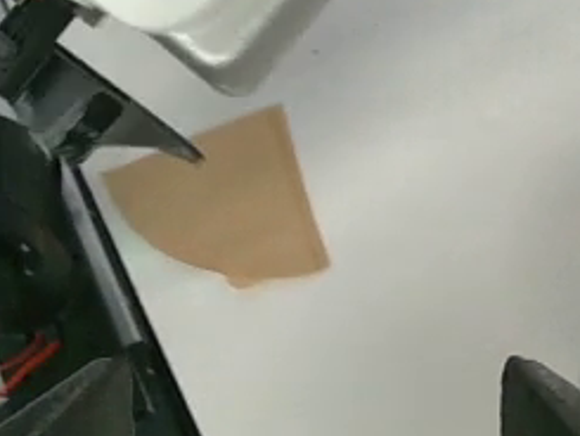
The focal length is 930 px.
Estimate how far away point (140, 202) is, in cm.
56.3
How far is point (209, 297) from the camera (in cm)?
53.0
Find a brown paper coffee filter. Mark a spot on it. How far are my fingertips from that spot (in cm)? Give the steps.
Where the fingertips would meet: pixel (312, 378), depth ≈ 14.9 cm
Brown paper coffee filter: pixel (228, 214), depth ≈ 54.9 cm
Ahead = object depth - fingertip depth = 54.9 - 14.9 = 40.0 cm
Right of the fingertips ≈ -5.3 cm
Down from the fingertips ≈ -5.2 cm
Distance = √(ahead² + right² + down²) = √(40.0² + (-5.3)² + (-5.2)²) = 40.7 cm
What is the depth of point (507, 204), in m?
0.518
